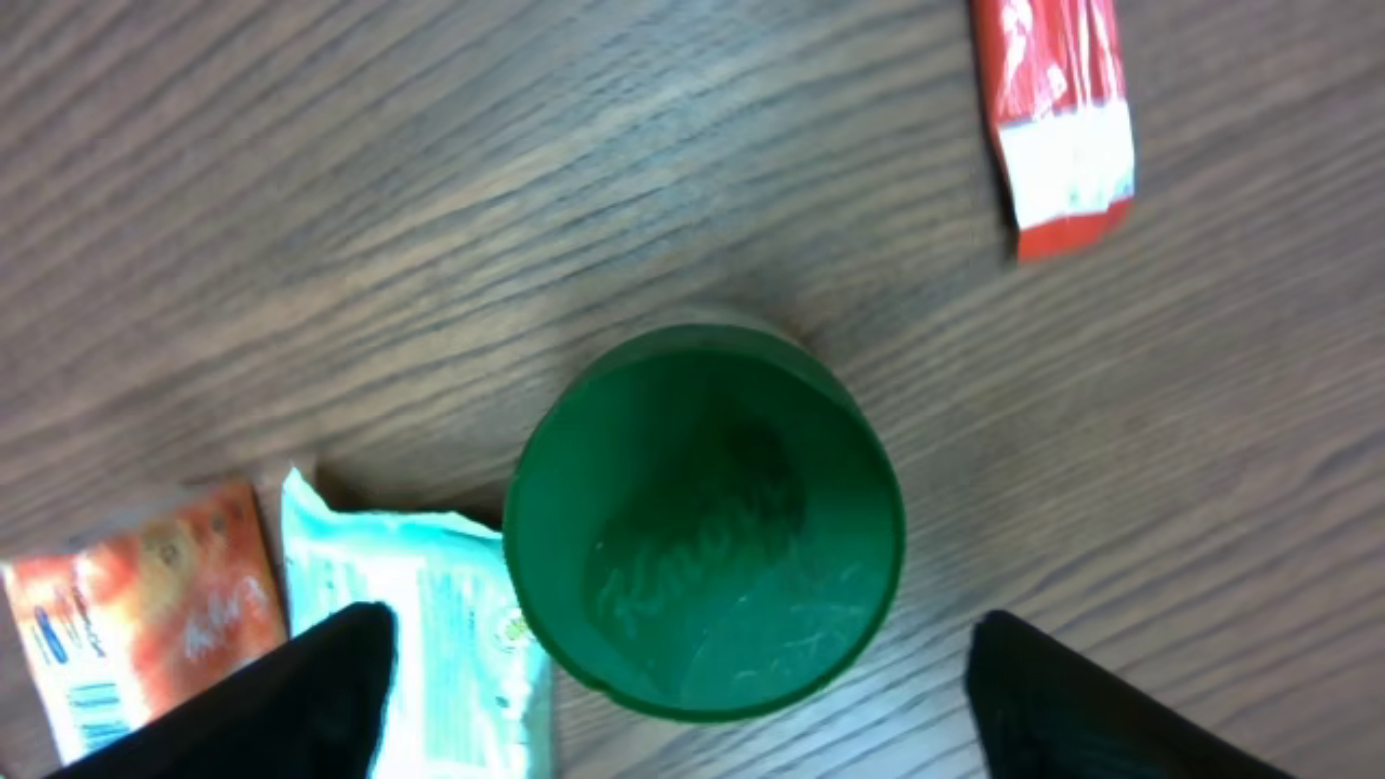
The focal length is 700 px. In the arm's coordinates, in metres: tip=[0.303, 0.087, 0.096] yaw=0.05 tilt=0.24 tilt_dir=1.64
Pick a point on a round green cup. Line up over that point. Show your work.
Round green cup: at (704, 507)
Going straight down, the gripper lands at: (686, 589)
Gap right in the picture: about 0.003 m
Gap up in the picture: about 0.014 m
Picture right, in the arm's axes = (cos(yaw), sin(yaw)) = (cos(0.05), sin(0.05)) = (0.999, 0.050)
Picture up, in the arm's axes = (-sin(yaw), cos(yaw)) = (-0.050, 0.999)
Move = gap right * picture right + gap up * picture up = 0.003 * (0.999, 0.050) + 0.014 * (-0.050, 0.999) = (0.002, 0.014) m
Target = tip + move = (0.303, 0.087) + (0.002, 0.014) = (0.305, 0.101) m
Length of the move = sqrt(0.002^2 + 0.014^2) = 0.014 m
Lined up before moving (within 0.02 m)? 0.014 < 0.02, so yes
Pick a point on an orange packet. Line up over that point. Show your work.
Orange packet: at (146, 613)
Going straight down, the gripper lands at: (686, 589)
Gap right in the picture: about -0.127 m
Gap up in the picture: about -0.031 m
Picture right, in the arm's axes = (cos(yaw), sin(yaw)) = (cos(0.05), sin(0.05)) = (0.999, 0.050)
Picture up, in the arm's axes = (-sin(yaw), cos(yaw)) = (-0.050, 0.999)
Move = gap right * picture right + gap up * picture up = -0.127 * (0.999, 0.050) + (-0.031) * (-0.050, 0.999) = (-0.125, -0.037) m
Target = tip + move = (0.303, 0.087) + (-0.125, -0.037) = (0.178, 0.050) m
Length of the move = sqrt((-0.125)^2 + (-0.037)^2) = 0.130 m
Lined up before moving (within 0.02 m)? 0.130 >= 0.02, so no
